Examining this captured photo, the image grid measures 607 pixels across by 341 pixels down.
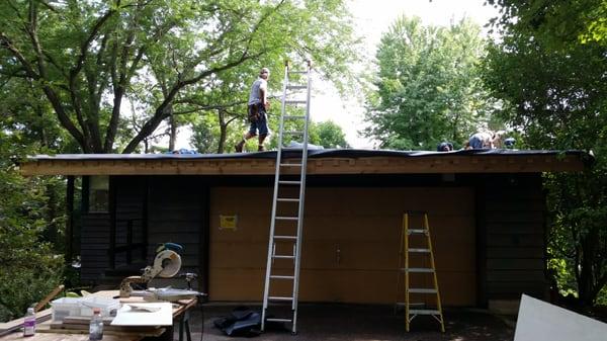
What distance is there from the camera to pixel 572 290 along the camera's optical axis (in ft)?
41.4

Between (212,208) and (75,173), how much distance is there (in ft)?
7.50

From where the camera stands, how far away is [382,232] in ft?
28.0

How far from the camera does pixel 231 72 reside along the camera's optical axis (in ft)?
55.4

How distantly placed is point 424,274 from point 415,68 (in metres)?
20.8

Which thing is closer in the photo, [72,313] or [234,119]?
[72,313]

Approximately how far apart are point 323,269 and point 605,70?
592 cm

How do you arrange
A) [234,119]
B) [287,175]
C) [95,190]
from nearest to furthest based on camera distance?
[287,175]
[95,190]
[234,119]

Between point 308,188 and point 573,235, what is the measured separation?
195 inches

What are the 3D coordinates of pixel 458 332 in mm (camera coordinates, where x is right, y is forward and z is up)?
(2044, 6660, -2131)

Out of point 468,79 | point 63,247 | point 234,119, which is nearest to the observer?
point 63,247

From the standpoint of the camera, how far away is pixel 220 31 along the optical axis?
15797mm

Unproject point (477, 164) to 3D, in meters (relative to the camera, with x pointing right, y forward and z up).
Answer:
(2.43, 7.08, 0.08)

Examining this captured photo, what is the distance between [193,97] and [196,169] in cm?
1102

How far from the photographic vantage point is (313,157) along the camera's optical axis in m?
7.38

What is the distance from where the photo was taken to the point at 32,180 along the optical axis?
6070 mm

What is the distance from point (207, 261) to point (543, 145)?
6610mm

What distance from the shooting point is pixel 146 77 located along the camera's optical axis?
1927 centimetres

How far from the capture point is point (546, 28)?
21.4ft

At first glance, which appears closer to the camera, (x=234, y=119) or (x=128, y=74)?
(x=128, y=74)

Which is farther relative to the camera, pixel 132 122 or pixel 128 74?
pixel 132 122

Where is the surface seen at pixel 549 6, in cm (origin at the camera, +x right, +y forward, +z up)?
(313, 644, 209)

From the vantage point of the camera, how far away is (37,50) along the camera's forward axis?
14.4 m
